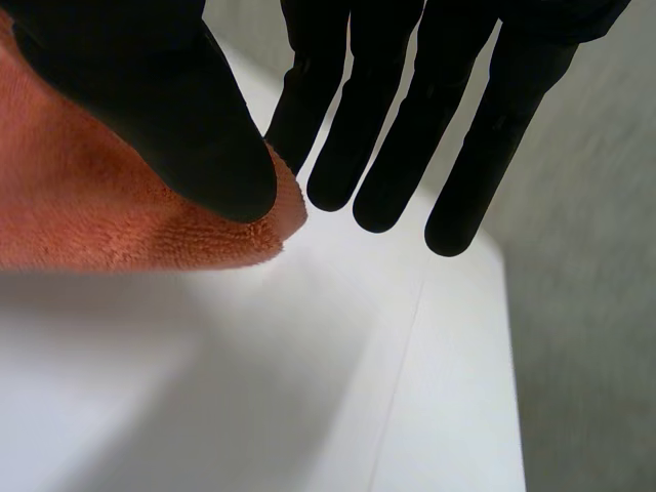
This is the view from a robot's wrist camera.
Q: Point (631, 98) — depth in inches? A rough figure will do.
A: 22 in
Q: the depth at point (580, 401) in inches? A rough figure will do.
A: 30 in
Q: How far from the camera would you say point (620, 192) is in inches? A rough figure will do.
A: 24 in
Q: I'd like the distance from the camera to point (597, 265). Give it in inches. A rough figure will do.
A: 26 in
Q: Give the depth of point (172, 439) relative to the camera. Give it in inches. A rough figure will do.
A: 8 in
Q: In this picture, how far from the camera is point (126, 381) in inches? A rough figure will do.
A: 9 in
